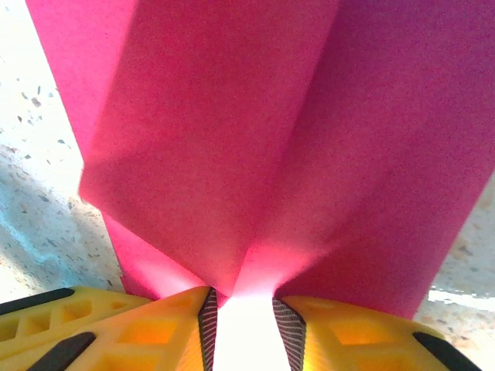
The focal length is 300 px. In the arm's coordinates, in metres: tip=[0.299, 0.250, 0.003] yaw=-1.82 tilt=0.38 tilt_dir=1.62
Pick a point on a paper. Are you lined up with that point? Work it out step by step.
Paper: at (232, 154)
Where the gripper would land: (253, 300)
Offset right in the picture ≈ -0.004 m
Offset up in the picture ≈ 0.049 m
Picture right, in the arm's axes = (cos(yaw), sin(yaw)) = (cos(-1.82), sin(-1.82)) = (-0.247, -0.969)
Picture up, in the arm's axes = (-sin(yaw), cos(yaw)) = (0.969, -0.247)
Move = offset right × picture right + offset up × picture up = -0.004 × (-0.247, -0.969) + 0.049 × (0.969, -0.247) = (0.048, -0.008) m
New position = tip + move = (0.299, 0.250) + (0.048, -0.008) = (0.347, 0.242) m
Distance to move = √(0.048² + (-0.008)²) = 0.049 m
Lined up (within 0.02 m)? 0.049 ≥ 0.02, so no
